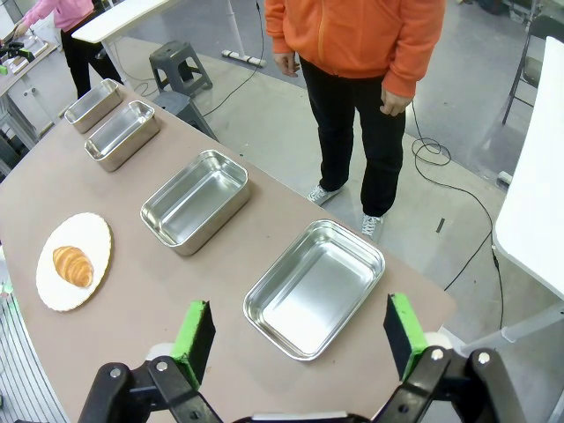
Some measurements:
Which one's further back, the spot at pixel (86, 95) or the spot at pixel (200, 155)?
spot at pixel (86, 95)
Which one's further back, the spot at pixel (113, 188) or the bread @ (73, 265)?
spot at pixel (113, 188)
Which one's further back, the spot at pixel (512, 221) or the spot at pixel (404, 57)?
spot at pixel (404, 57)
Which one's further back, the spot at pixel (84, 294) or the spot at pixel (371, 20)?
spot at pixel (371, 20)
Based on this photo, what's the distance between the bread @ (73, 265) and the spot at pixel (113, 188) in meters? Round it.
0.21
